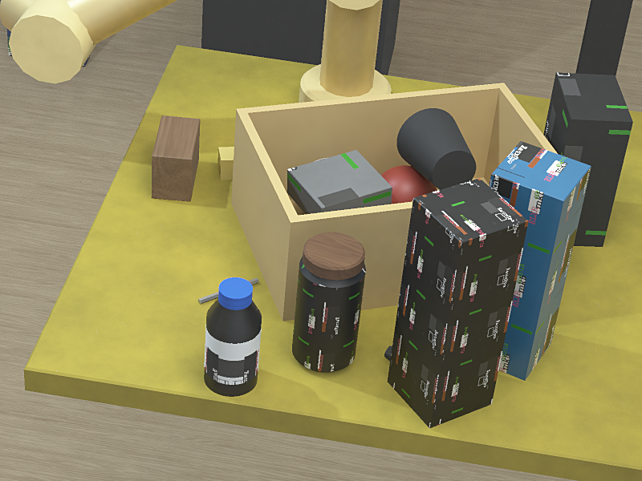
Q: Would the bottle seen at column 233, row 340 be more than 60 cm from the camera in this shot? Answer yes or no.
A: Yes
Q: What's the z-distance of the spot at column 471, row 369 from the camera?
A: About 132 cm
Q: how far apart the block seen at column 175, row 158 and the box seen at column 591, row 139
A: About 43 cm
Q: How far into the scene is the spot at column 376, row 139, counting from the camera?
A: About 159 cm
Q: At what distance from the camera does the jar seen at column 328, row 301 appear?
A: About 133 cm
